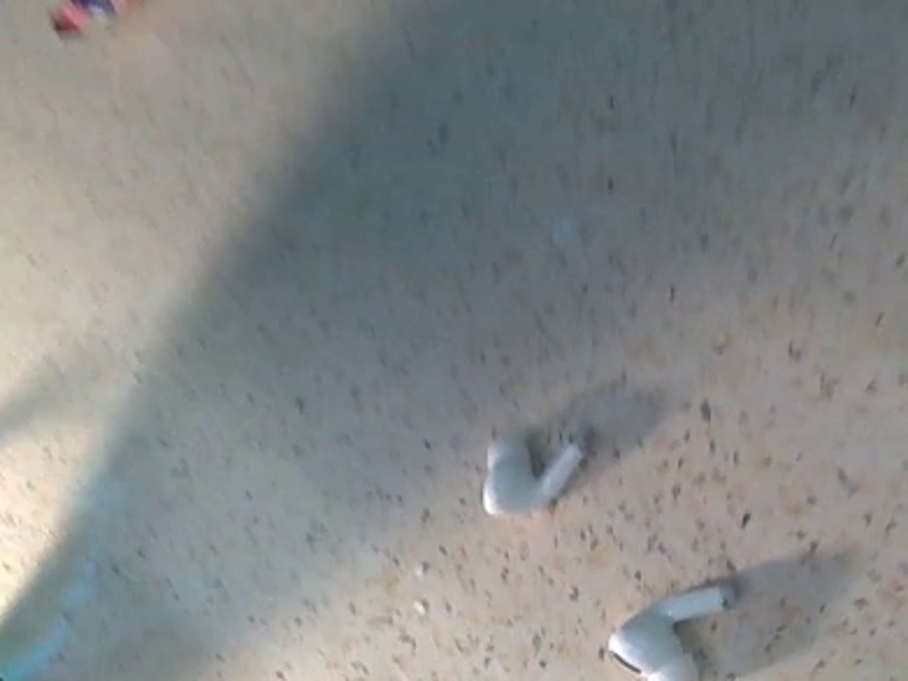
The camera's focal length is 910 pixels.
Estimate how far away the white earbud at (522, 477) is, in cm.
25.4
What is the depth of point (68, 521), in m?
0.396
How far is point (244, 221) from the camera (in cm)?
35.2
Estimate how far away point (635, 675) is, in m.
0.233
